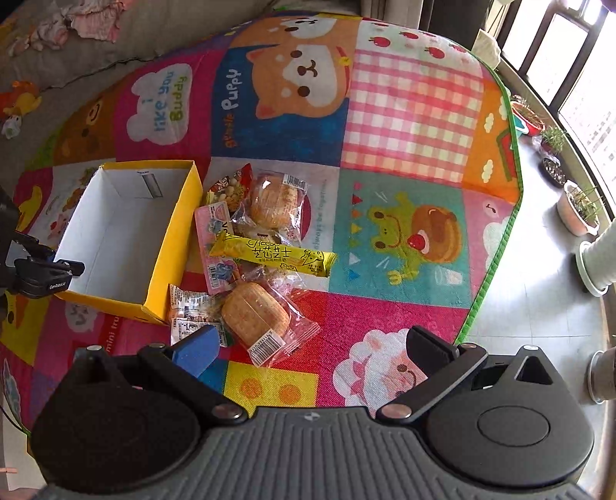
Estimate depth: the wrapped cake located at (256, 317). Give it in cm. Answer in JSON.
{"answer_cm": 27.8}

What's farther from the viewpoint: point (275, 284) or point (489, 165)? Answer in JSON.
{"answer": "point (489, 165)"}

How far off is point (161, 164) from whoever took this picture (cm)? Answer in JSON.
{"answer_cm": 32.4}

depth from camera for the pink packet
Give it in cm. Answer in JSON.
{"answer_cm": 32.6}

